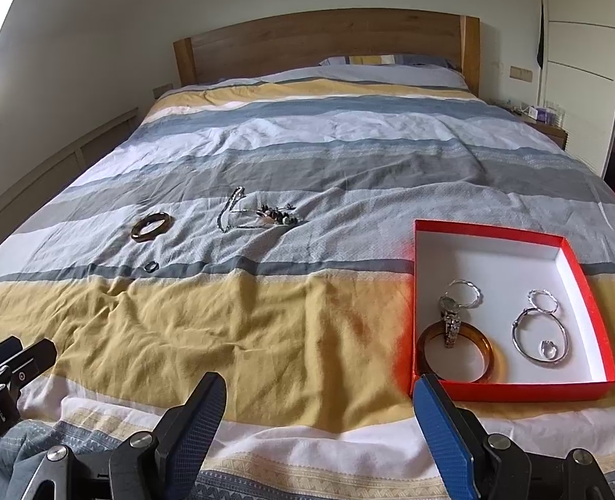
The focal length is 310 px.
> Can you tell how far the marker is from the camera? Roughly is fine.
I don't see any marker in this image.
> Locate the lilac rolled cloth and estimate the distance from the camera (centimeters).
This image doesn't seem to have a lilac rolled cloth in it.
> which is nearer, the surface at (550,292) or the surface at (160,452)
the surface at (160,452)
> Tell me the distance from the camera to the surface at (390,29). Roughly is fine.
145 centimetres
